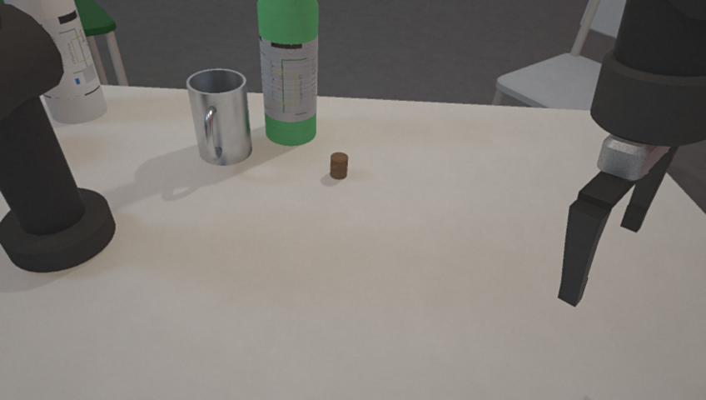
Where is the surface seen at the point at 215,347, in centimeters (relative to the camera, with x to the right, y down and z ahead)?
(-12.3, 13.1, 39.7)

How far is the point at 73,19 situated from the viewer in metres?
0.589

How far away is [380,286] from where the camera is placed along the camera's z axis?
0.463 metres

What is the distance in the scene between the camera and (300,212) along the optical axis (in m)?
0.541

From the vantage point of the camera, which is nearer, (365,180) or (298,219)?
(298,219)

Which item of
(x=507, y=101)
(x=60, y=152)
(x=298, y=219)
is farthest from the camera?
(x=507, y=101)

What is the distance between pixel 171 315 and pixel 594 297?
16.88 inches

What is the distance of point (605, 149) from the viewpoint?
26.9cm

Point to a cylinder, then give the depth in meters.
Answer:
(339,166), 0.581 meters

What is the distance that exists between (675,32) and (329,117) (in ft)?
1.756

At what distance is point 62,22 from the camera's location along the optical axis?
575mm

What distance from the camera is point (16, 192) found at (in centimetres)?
40.2

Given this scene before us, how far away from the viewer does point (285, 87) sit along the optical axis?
589mm

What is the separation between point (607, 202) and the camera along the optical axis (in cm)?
25.8

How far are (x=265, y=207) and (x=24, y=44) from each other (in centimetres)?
27.8

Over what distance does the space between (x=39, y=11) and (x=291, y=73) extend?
0.319m

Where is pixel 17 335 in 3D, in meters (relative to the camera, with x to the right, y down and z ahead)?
(-0.296, 0.119, 0.393)

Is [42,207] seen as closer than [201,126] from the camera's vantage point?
Yes

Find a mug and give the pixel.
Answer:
[222, 115]
